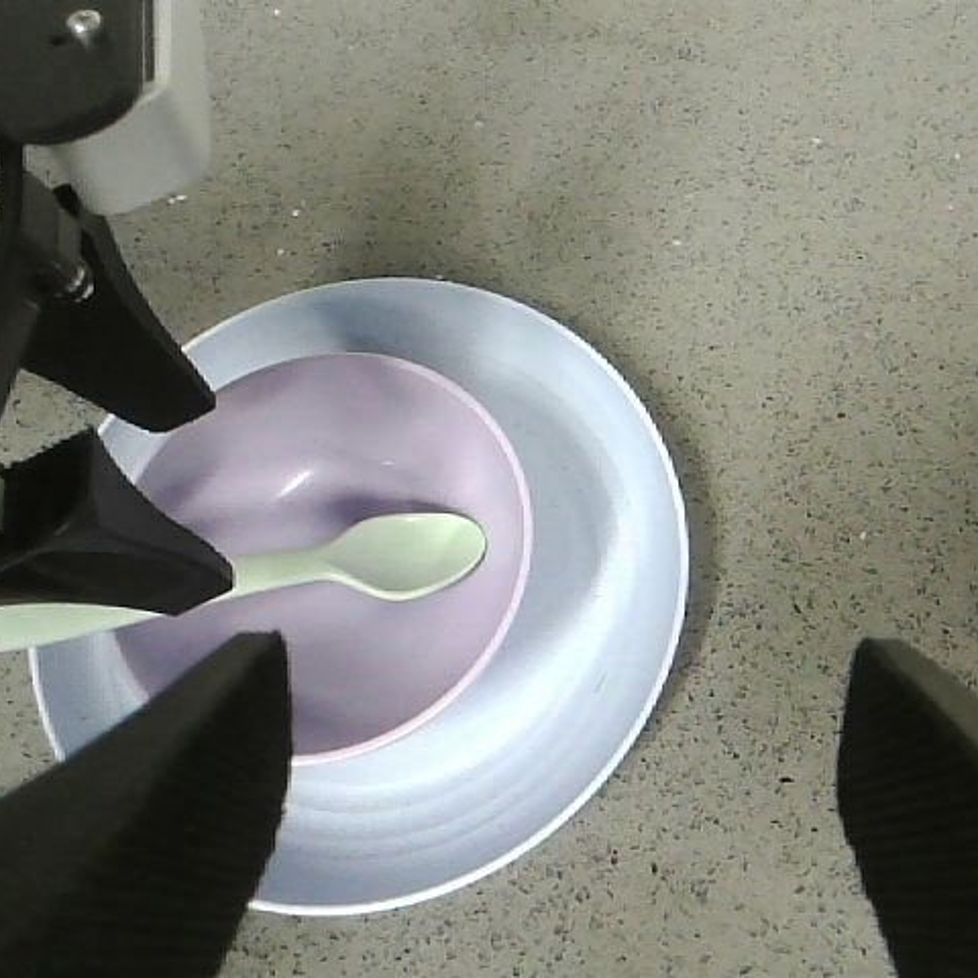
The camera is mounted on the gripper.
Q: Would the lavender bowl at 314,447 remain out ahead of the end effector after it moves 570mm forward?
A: no
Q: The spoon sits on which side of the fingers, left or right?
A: Pretty sure it's left.
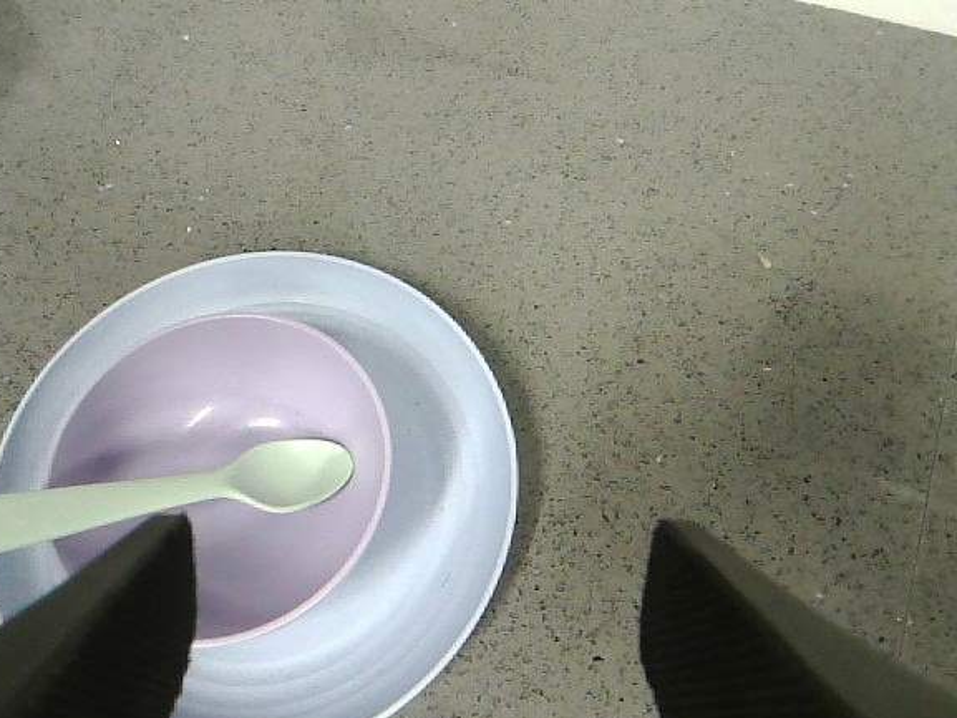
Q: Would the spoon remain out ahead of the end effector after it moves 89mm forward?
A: yes
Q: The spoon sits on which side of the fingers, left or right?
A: Pretty sure it's left.
